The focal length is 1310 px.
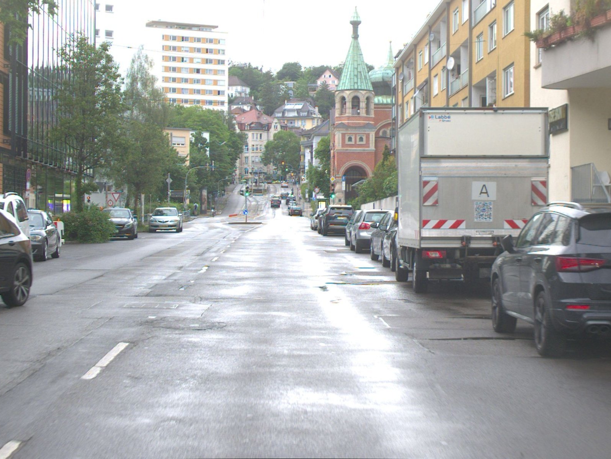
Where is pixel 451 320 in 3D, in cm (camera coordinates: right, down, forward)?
(192, 119, 1726)

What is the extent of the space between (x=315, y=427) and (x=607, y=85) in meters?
26.0

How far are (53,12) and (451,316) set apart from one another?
22.9 meters

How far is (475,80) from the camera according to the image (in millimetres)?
75588

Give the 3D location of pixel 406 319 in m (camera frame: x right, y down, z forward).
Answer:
(1.33, 1.18, 17.26)

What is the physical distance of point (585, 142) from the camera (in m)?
33.5

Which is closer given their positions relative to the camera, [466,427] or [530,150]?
[466,427]

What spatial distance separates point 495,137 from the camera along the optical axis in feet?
70.9

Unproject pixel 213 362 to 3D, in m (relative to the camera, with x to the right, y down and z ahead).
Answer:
(-0.88, 1.27, 12.61)

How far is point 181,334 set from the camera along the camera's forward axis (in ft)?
50.3

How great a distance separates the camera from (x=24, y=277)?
1839 cm

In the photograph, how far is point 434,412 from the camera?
9838 mm

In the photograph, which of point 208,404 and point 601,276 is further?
point 601,276

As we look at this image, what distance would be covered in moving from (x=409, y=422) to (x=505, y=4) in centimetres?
5698

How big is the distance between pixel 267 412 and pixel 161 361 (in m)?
3.27

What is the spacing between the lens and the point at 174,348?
45.2 ft

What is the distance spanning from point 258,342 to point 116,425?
208 inches

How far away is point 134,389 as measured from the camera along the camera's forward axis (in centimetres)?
1065

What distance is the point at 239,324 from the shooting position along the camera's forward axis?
16.4 metres

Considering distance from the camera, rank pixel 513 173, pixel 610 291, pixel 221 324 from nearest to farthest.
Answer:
1. pixel 610 291
2. pixel 221 324
3. pixel 513 173

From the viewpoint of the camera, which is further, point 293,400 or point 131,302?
point 131,302

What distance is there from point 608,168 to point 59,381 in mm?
22016

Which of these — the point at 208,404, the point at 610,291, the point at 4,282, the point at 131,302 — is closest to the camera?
the point at 208,404
